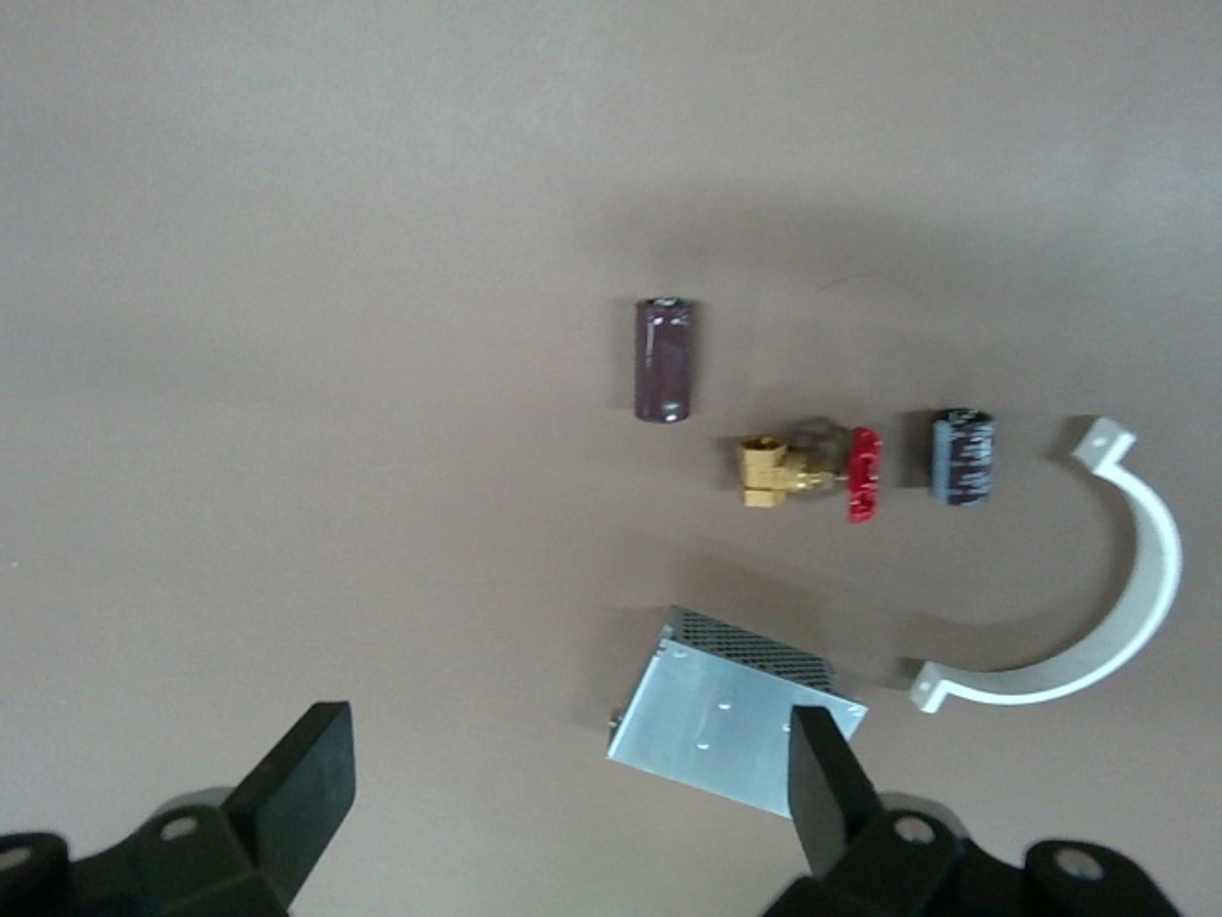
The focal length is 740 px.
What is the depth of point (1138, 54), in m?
0.34
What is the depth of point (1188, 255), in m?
0.37
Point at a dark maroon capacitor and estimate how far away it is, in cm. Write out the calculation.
Position in the image: (665, 358)
Endpoints: (666, 298), (666, 423)
Size in the image = 423 - 298 = 125 px
Physical size: about 6.4 cm
Distance = focal length * physical size / size in the image = 740 * 6.4 / 125 = 37.9 cm
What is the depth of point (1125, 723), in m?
0.47
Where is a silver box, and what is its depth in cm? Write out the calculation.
Position in the image: (737, 711)
Endpoints: (712, 791), (767, 638)
Size in the image = sqrt((767 - 712)^2 + (791 - 638)^2) = 163 px
Physical size: about 10.3 cm
Distance = focal length * physical size / size in the image = 740 * 10.3 / 163 = 46.8 cm
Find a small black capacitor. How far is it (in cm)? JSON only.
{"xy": [965, 459], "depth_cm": 38.6}
